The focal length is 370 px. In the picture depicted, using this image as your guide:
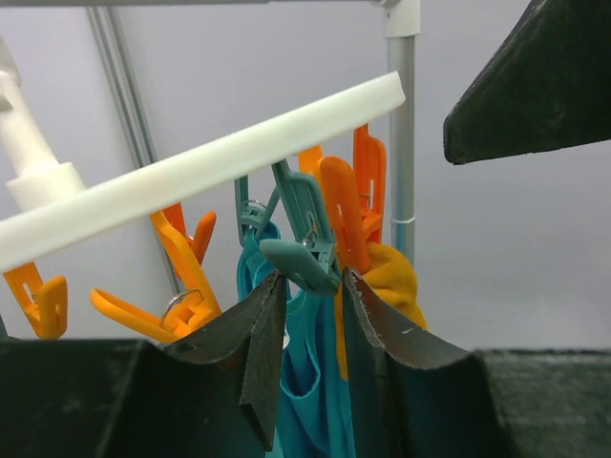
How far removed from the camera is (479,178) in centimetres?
50.2

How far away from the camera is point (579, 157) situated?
451 millimetres

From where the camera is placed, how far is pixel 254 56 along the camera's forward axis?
539 mm

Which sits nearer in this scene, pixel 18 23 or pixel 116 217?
pixel 116 217

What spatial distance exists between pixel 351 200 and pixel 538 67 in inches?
2.69

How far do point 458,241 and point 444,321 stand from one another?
0.499 feet

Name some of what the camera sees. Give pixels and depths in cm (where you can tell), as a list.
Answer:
- mustard sock (391, 277)
- teal sock (305, 382)
- white oval hanger (210, 167)
- teal clip (298, 260): 12.6 cm

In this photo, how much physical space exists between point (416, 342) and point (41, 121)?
639 millimetres

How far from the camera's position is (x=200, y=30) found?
0.546 metres

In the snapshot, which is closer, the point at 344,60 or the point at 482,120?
the point at 482,120

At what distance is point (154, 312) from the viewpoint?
778 mm

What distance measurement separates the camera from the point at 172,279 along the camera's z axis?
0.811 metres

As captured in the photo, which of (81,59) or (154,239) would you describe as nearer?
(81,59)

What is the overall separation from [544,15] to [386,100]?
46 millimetres

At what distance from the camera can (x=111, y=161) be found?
0.642 meters

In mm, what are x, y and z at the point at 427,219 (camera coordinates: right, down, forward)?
(173, -14, 553)

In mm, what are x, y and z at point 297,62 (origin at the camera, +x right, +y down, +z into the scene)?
(-18, -235, 523)

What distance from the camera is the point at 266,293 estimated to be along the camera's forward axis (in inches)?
4.52
